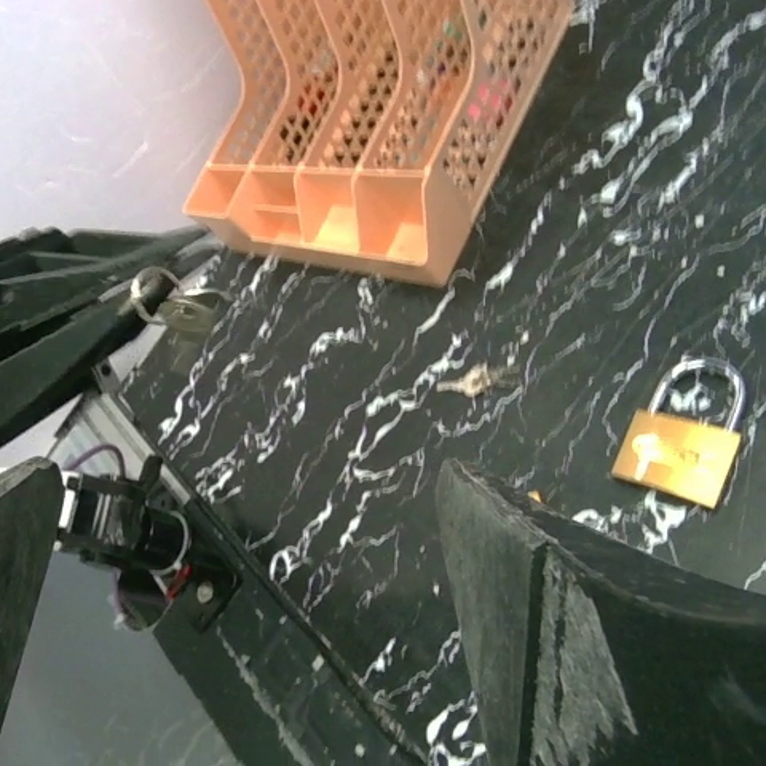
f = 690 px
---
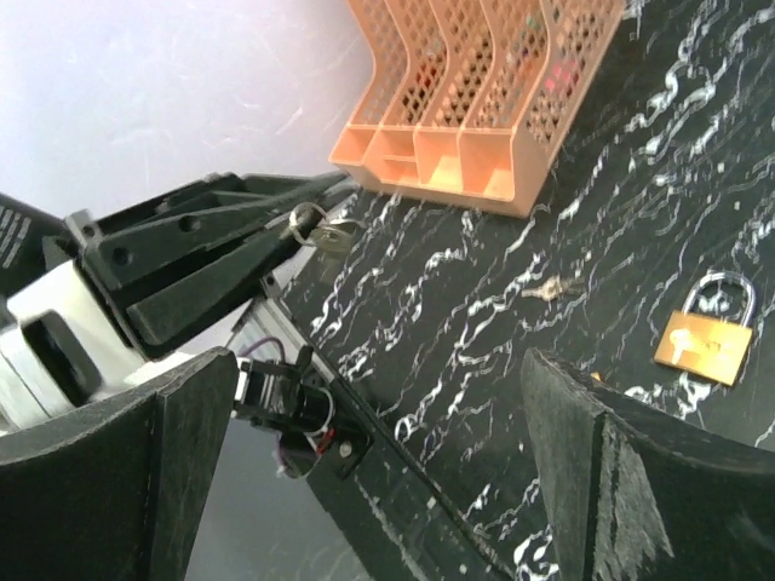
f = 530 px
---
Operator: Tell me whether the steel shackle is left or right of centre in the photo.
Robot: Right.
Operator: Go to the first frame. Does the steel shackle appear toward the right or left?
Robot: Right.
